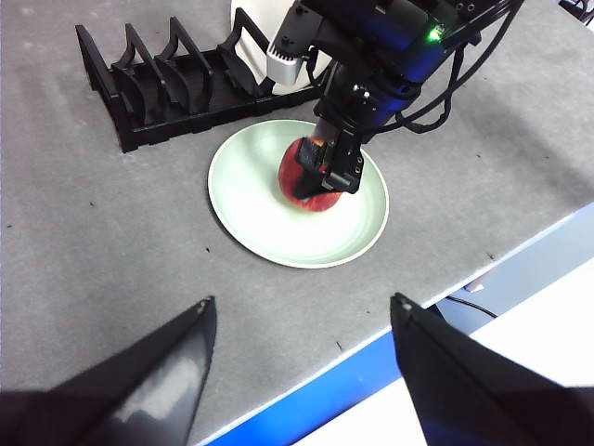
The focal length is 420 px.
1. Looking across the image horizontally, which side of the apple at x=290, y=169 are the gripper fingers on?
right
2. which way does the cream-white plate at x=295, y=237 move in the image to get to the apple at x=290, y=169, up or down?
up
3. Does moving the gripper forward 600 mm result in the fingertips passing the apple at x=290, y=169? True or false?
true
